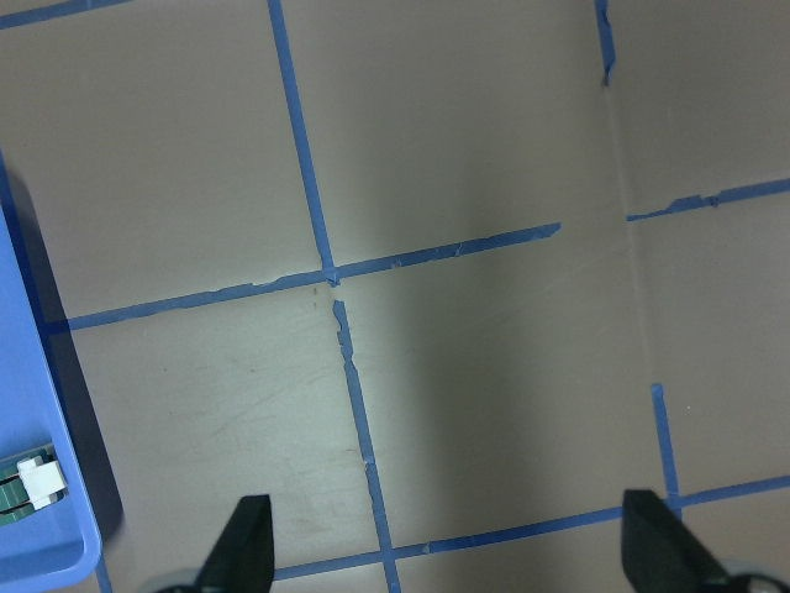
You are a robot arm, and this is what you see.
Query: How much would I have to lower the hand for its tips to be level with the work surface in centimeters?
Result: approx. 30.2 cm
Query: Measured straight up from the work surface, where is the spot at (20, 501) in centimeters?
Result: approx. 4.5 cm
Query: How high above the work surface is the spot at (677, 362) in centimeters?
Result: approx. 0.0 cm
